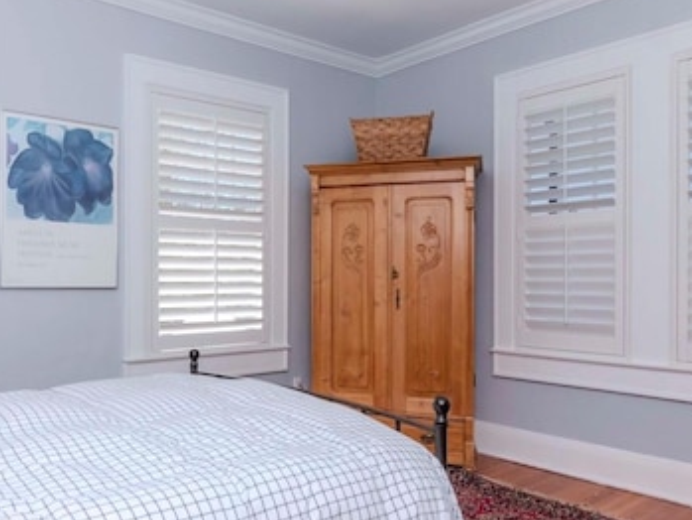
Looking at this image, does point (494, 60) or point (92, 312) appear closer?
point (92, 312)

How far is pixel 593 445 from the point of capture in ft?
12.8

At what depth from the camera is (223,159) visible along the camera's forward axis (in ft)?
13.3

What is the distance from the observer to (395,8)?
4.07 meters

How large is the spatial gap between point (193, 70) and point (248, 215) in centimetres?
98

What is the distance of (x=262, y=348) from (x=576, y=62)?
8.51ft

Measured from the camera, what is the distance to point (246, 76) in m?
4.20

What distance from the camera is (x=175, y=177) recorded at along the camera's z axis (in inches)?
149

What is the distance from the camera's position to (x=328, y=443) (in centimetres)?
175

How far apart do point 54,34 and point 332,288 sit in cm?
224

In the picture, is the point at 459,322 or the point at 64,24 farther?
the point at 459,322

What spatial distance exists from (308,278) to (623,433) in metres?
2.15

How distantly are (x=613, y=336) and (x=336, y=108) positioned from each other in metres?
2.42

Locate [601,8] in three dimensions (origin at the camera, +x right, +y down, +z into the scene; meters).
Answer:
(1.44, -1.44, 3.92)

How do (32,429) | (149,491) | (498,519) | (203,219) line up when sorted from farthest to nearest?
(203,219) > (498,519) > (32,429) > (149,491)

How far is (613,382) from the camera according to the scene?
382cm

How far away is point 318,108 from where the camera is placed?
183 inches

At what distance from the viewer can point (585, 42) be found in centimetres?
398

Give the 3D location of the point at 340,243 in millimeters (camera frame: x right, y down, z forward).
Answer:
(-59, -108, 4211)

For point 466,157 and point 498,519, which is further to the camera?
point 466,157

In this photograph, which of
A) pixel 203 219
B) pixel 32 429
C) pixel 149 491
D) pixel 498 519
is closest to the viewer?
pixel 149 491

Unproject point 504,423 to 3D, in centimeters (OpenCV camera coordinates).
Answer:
(101, 107, 429)

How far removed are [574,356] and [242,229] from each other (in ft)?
7.11
